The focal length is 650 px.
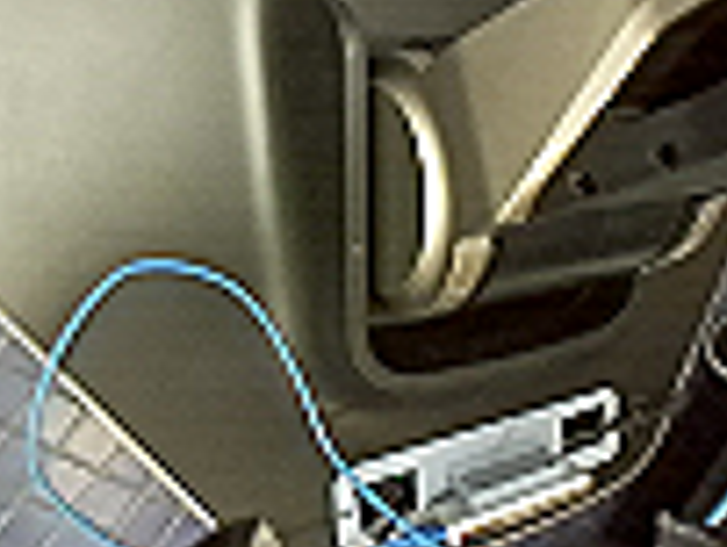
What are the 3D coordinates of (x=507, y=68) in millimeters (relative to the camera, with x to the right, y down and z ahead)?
(53, -75, 241)

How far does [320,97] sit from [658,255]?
0.640ft

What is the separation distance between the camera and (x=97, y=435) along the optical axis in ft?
2.061

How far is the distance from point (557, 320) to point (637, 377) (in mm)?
98

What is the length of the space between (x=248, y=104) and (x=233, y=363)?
0.414 ft

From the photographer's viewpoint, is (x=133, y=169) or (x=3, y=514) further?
(x=3, y=514)

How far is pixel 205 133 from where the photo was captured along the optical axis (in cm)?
30.1

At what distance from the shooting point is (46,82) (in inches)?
10.63

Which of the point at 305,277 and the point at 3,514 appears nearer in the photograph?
the point at 305,277

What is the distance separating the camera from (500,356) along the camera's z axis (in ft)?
1.226

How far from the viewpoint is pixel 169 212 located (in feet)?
0.975

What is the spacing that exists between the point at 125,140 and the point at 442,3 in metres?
0.209

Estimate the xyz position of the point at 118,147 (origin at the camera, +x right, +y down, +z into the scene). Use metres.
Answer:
(-0.108, -0.056, 0.285)

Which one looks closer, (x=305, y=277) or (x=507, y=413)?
(x=305, y=277)

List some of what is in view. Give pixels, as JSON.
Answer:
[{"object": "blue cable", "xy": [161, 269]}]

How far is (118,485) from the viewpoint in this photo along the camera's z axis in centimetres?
65.0

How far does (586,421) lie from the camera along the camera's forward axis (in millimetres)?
444

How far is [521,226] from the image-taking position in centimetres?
27.6
